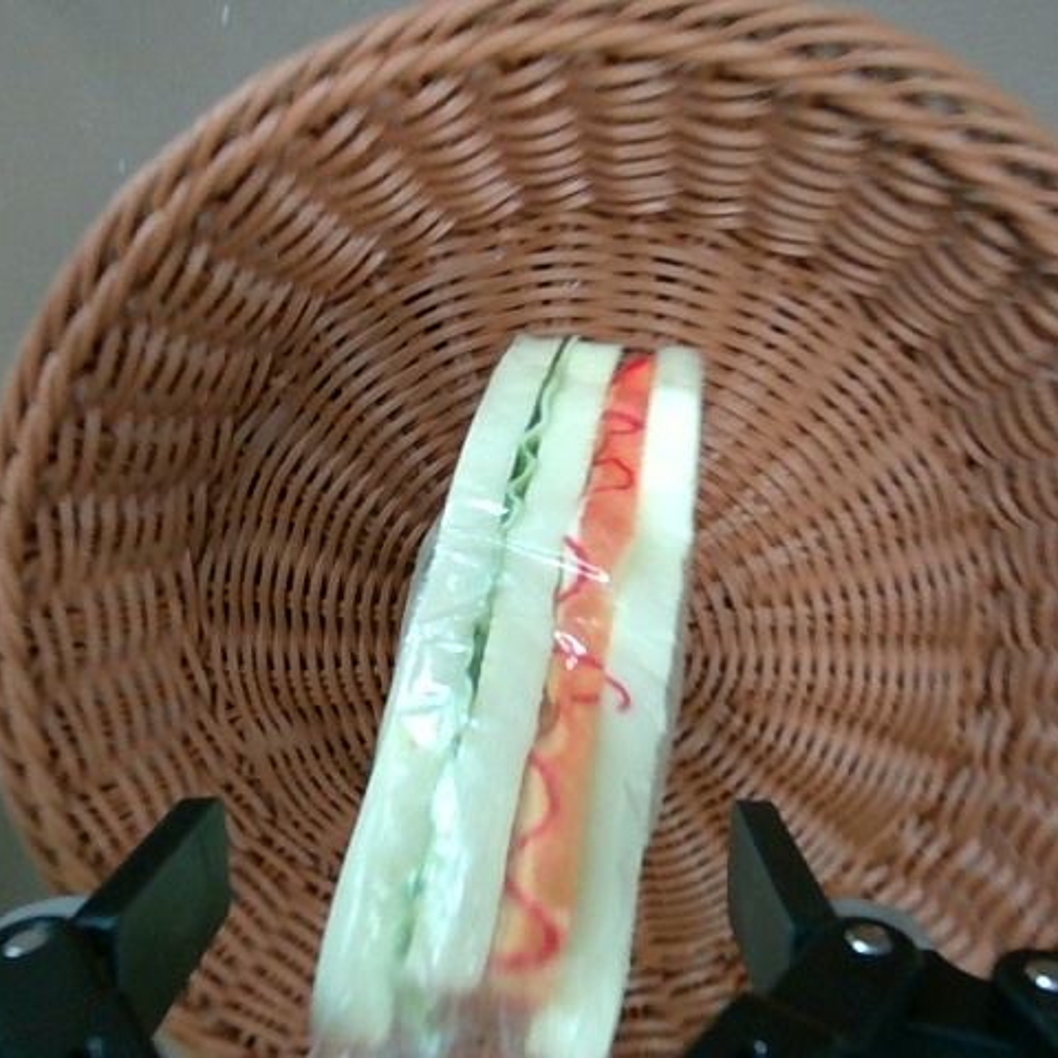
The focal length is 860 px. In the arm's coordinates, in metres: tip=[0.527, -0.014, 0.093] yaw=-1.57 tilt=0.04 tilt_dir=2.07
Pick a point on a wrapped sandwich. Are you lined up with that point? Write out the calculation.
Wrapped sandwich: at (532, 728)
Where the gripper would land: (484, 814)
Offset right in the picture: about 0.010 m
Offset up in the picture: about 0.022 m
Picture right, in the arm's axes = (cos(yaw), sin(yaw)) = (cos(-1.57), sin(-1.57)) = (0.001, -1.000)
Picture up, in the arm's axes = (-sin(yaw), cos(yaw)) = (1.000, 0.001)
Move = offset right * picture right + offset up * picture up = 0.010 * (0.001, -1.000) + 0.022 * (1.000, 0.001) = (0.022, -0.010) m
New position = tip + move = (0.527, -0.014) + (0.022, -0.010) = (0.549, -0.024) m
Distance to move = sqrt(0.022^2 + (-0.010)^2) = 0.024 m
Lined up (within 0.02 m)? 0.024 >= 0.02, so no
